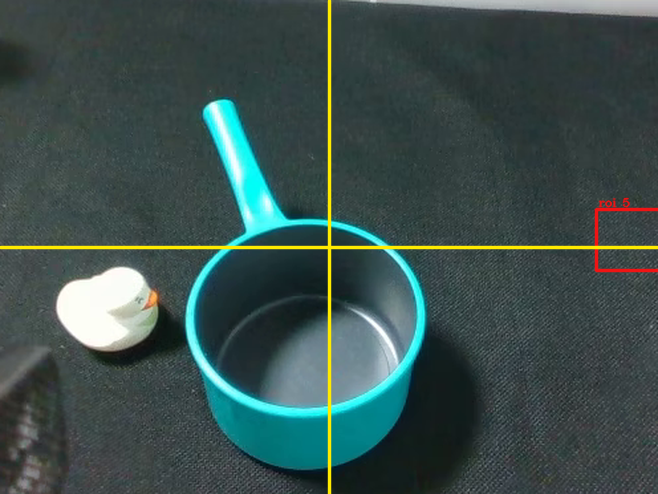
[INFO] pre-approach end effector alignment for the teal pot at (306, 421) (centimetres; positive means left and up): +1, -15
